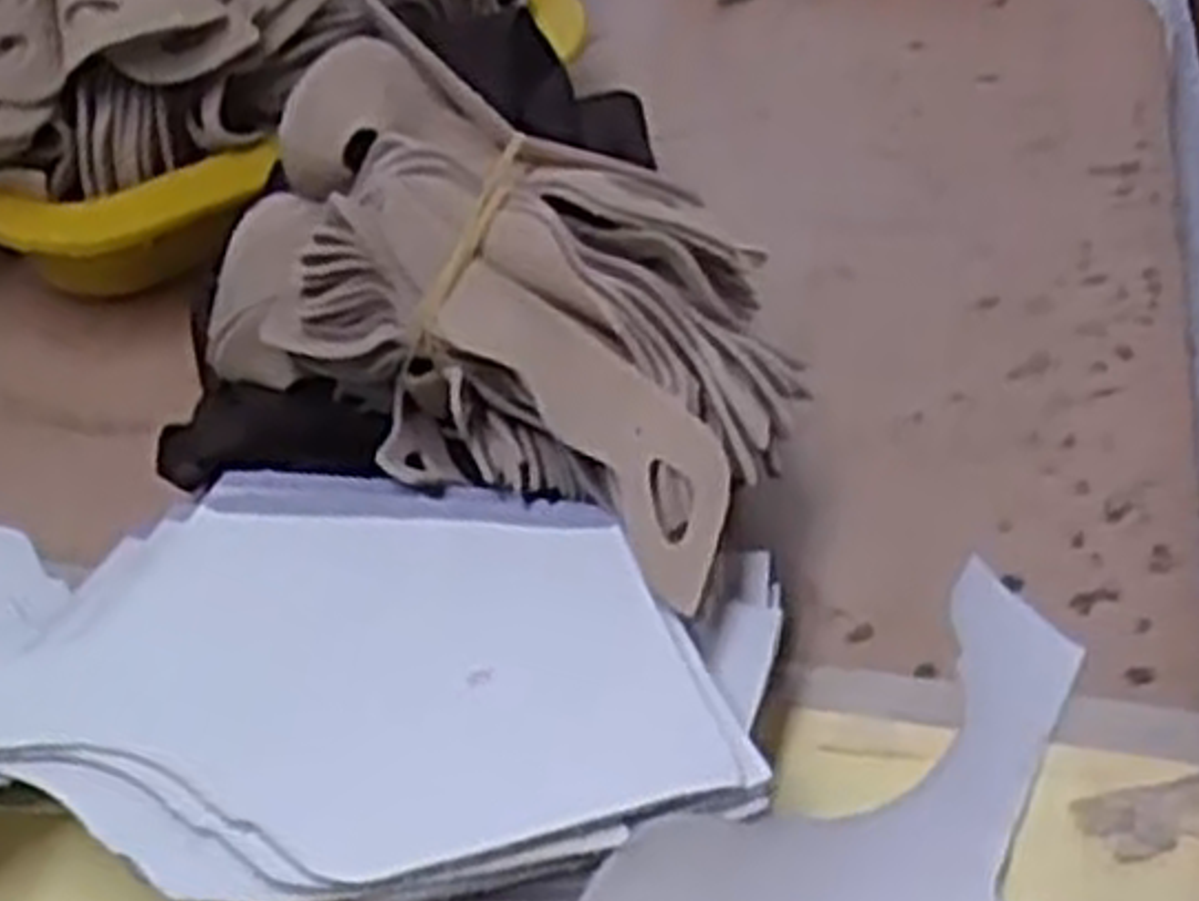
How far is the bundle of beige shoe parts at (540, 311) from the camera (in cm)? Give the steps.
Opposite edges: (279, 134), (790, 418)
Physical size ~ 13.6 cm
Apparent size = sqrt((790 - 279)**2 + (418 - 134)**2) = 585 px
Focal length ~ 1670 px
Depth = focal length * physical size / apparent size = 1670 * 13.6 / 585 = 38.8 cm
